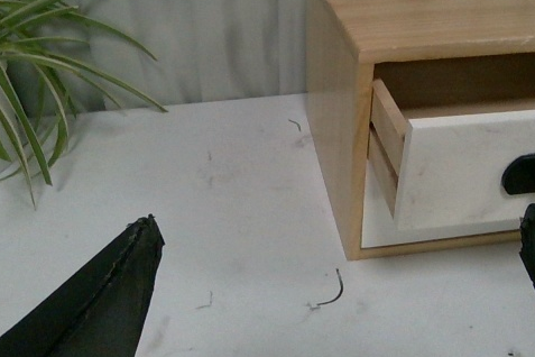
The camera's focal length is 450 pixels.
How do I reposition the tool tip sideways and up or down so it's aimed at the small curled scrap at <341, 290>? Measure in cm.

Right 4 cm and down 25 cm

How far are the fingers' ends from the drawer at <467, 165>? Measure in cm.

Around 18 cm

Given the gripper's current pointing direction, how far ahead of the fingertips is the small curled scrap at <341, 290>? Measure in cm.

Around 17 cm

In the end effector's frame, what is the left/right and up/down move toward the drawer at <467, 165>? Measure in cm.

Right 9 cm and down 8 cm

